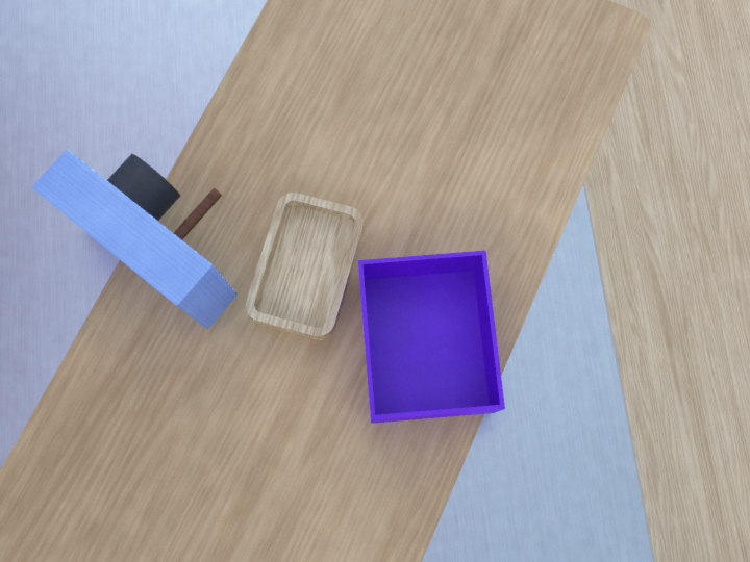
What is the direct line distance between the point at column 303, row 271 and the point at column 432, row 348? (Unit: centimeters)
8.9
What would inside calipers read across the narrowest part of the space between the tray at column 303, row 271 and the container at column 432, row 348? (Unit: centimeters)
0.5
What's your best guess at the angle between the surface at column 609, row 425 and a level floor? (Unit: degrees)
0
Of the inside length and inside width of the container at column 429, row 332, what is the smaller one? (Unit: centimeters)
6.6
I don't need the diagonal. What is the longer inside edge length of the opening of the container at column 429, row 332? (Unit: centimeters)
8.2
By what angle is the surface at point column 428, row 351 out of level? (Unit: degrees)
0
